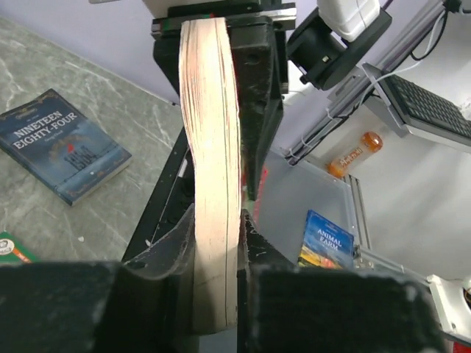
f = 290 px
What's the z-distance of the brown book at (208,90) from the camera? (in m) Tell me briefly.
Maybe 0.106 metres.
What's the z-distance of the green book at (13,251) from the camera? (in m) Tell me briefly.
Maybe 0.397 metres.
How far from the green book at (13,251) is the brown book at (208,90)? (in m) Tell me briefly.
roughly 0.438 metres
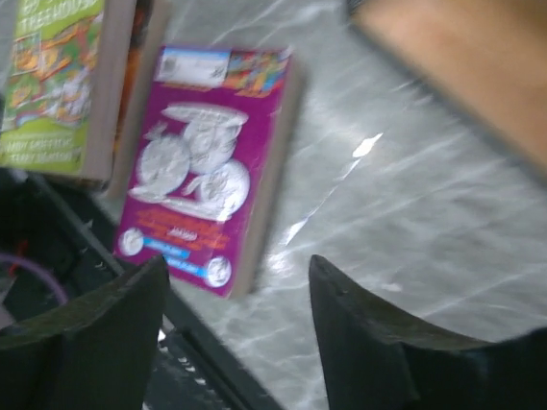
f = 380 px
What's the z-distance of the purple book at (220,113) from the camera? (in m) Tell me briefly.
Maybe 0.309 metres.
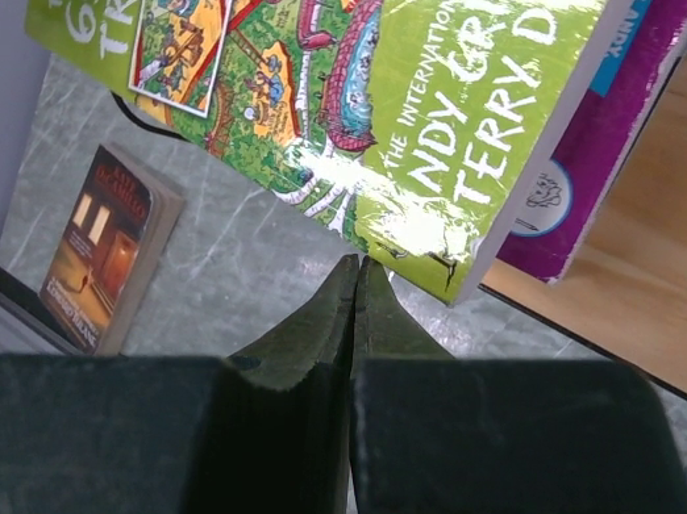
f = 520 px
What's the z-distance of the green book at (384,55) from the camera? (in m) Tell me briefly.
Maybe 0.126 metres.
